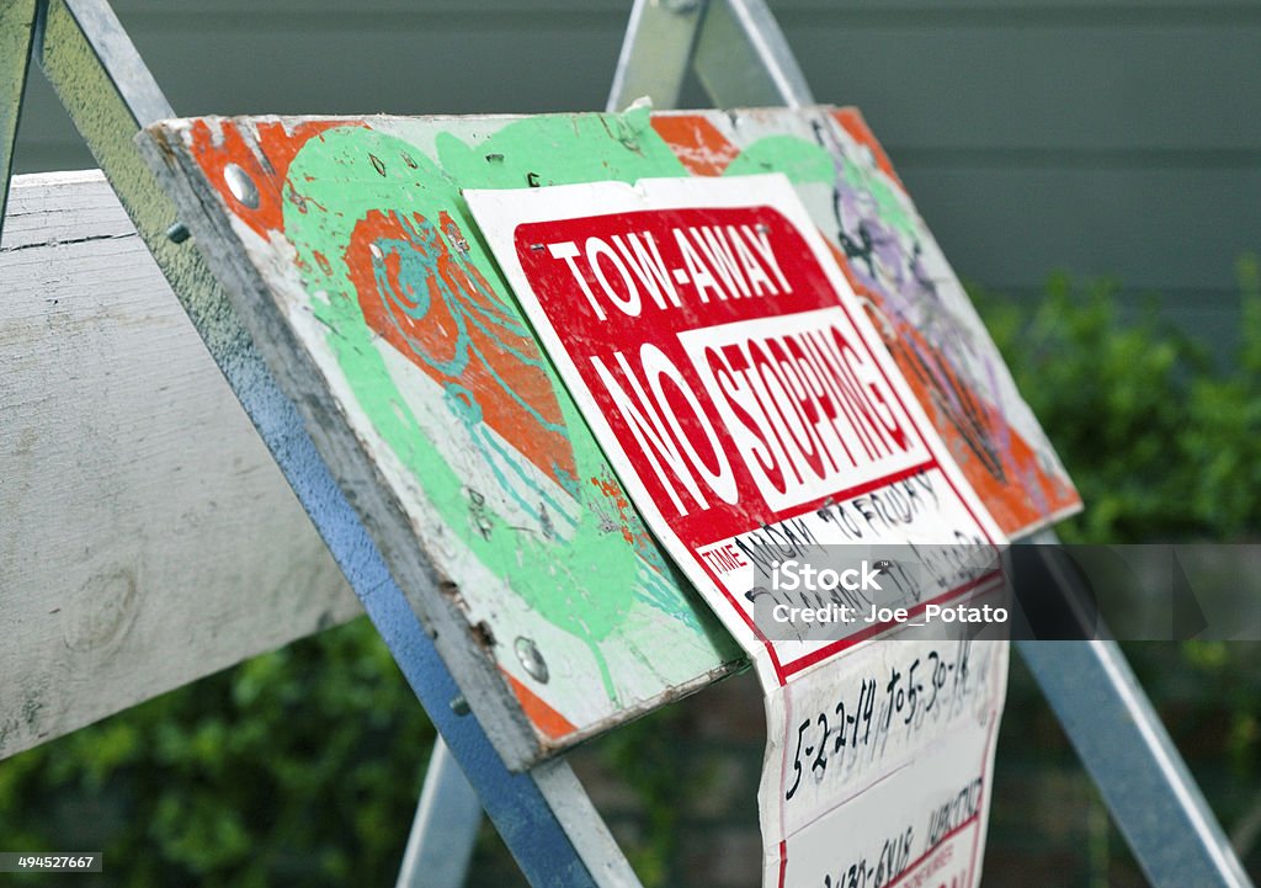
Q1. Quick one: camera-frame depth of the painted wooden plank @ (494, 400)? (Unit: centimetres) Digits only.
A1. 111.4

